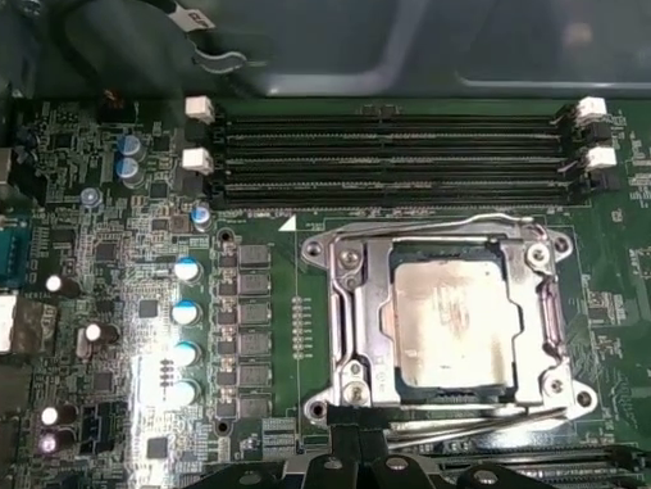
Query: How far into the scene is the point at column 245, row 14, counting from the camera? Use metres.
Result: 0.164 m
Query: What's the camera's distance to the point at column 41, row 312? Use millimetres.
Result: 167 mm
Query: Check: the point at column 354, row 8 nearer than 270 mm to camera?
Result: yes
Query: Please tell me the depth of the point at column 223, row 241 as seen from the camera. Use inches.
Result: 7.4 in
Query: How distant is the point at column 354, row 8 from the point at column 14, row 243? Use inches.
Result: 5.6 in
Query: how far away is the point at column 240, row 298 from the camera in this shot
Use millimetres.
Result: 183 mm
